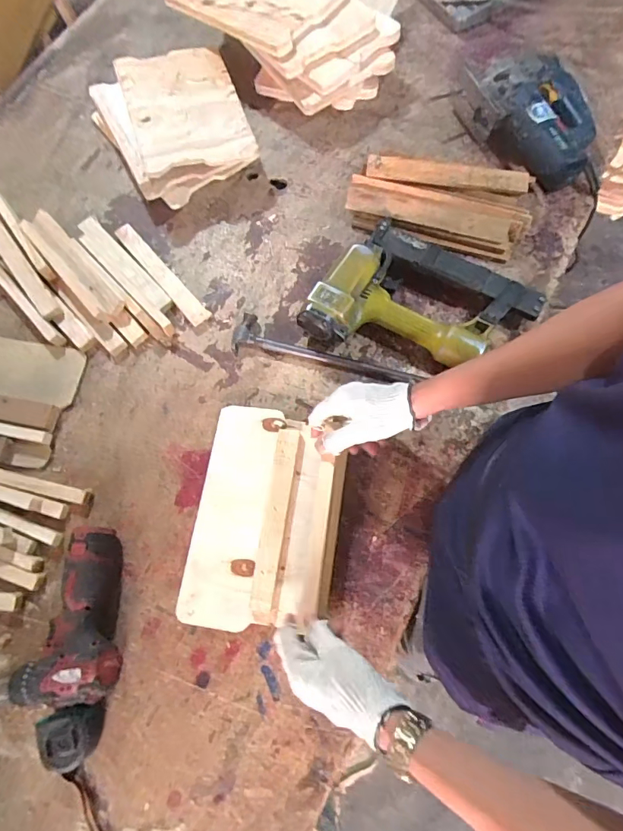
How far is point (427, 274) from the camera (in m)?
0.628
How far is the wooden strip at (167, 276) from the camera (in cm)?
73.7
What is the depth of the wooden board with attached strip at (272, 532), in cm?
58.8
